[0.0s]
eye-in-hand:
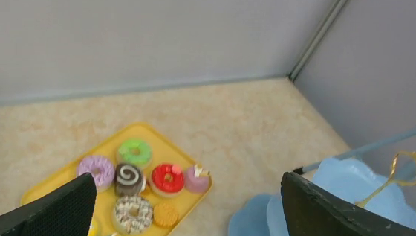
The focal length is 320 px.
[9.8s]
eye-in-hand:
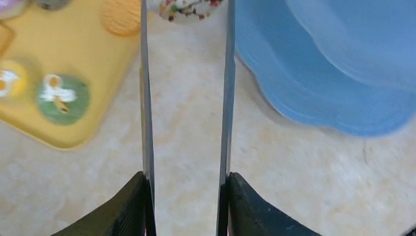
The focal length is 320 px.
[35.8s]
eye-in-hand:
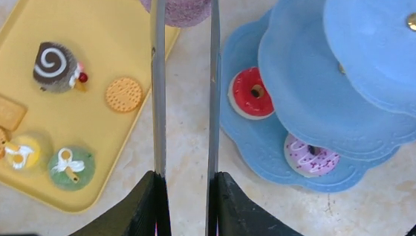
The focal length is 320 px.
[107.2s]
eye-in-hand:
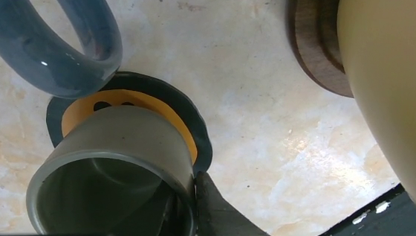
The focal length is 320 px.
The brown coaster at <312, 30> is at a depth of 14 centimetres.
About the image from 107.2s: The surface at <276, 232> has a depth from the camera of 23 centimetres.
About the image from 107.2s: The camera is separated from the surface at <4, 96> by 15 centimetres.
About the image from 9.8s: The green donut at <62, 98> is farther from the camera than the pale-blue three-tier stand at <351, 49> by 6 centimetres.
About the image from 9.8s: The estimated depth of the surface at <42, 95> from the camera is 32 centimetres.
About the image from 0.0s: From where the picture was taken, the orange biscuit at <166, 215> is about 55 centimetres away.
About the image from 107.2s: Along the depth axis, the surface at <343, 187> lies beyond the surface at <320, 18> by 7 centimetres.
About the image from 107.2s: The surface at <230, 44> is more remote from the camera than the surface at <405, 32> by 6 centimetres.
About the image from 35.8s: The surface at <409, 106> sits 24 centimetres from the camera.
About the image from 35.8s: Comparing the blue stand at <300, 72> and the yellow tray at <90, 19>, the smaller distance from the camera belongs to the blue stand.
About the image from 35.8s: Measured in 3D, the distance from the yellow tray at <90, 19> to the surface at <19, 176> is 23 centimetres.
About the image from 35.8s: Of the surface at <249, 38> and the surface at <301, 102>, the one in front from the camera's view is the surface at <301, 102>.
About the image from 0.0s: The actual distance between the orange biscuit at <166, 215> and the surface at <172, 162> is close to 13 centimetres.
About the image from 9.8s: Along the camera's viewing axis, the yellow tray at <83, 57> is 36 centimetres out.
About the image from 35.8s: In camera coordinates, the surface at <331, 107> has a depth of 34 centimetres.
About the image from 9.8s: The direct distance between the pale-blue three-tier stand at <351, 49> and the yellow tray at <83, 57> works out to 27 centimetres.
